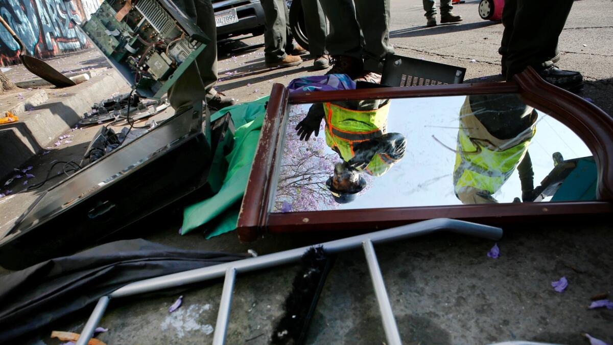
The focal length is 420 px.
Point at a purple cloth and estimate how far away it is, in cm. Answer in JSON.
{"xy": [322, 83], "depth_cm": 162.4}
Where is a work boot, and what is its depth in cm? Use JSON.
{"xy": [562, 78], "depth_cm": 163.2}
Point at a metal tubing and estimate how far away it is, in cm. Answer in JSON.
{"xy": [297, 255], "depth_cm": 93.3}
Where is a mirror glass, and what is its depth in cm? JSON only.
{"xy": [429, 155], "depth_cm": 111.5}
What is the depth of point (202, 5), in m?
1.884
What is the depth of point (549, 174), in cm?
102.2
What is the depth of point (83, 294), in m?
0.952
